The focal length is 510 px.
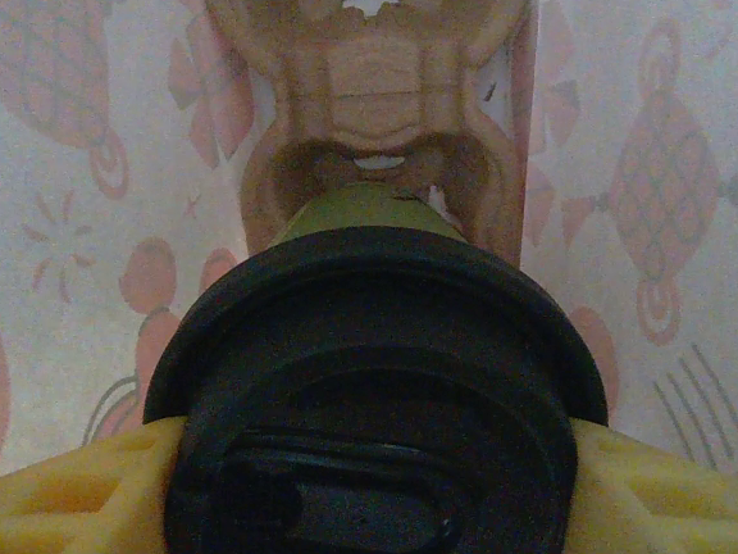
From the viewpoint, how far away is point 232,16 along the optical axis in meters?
0.17

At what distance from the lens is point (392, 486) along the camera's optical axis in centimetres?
7.7

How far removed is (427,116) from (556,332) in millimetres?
113

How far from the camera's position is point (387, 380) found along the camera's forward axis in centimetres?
7.1

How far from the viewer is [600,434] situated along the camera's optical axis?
85 millimetres

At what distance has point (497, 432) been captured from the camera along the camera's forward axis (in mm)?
74

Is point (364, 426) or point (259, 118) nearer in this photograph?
point (364, 426)

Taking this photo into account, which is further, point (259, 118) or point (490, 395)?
point (259, 118)

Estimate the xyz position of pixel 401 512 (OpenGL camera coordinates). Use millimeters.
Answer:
(5, -37, -79)

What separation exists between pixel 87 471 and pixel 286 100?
5.46 inches

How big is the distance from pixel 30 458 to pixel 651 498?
4.06 inches

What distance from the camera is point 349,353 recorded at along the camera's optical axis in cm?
6.9

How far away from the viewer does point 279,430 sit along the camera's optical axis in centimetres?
7.4

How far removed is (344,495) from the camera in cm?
7.7

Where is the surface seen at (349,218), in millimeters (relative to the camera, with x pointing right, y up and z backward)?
(-5, 14, -124)
